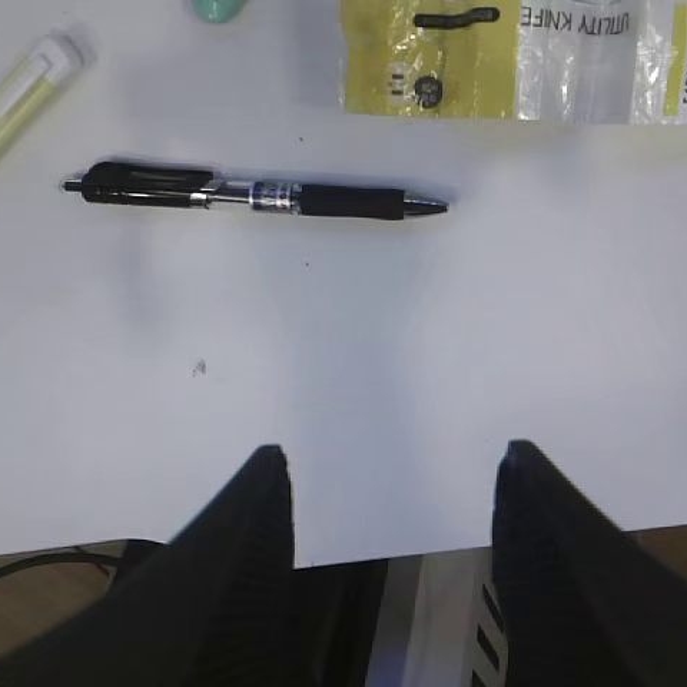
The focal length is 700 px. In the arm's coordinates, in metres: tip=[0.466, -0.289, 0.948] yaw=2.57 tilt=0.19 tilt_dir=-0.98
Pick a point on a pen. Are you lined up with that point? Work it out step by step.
Pen: pixel (110, 182)
Going straight down, the gripper lands at: (449, 245)
Gap right in the image ~ -0.127 m
Gap up in the image ~ 0.020 m
Image right, in the arm's axes = (cos(yaw), sin(yaw)) = (cos(2.57), sin(2.57)) = (-0.841, 0.541)
Image up, in the arm's axes = (-sin(yaw), cos(yaw)) = (-0.541, -0.841)
Move = gap right * image right + gap up * image up = -0.127 * (-0.841, 0.541) + 0.020 * (-0.541, -0.841) = (0.096, -0.086) m
Target = tip + move = (0.466, -0.289) + (0.096, -0.086) = (0.562, -0.375) m
Length of the move = sqrt(0.096**2 + (-0.086)**2) = 0.129 m
Lined up (within 0.02 m)? 0.129 >= 0.02, so no
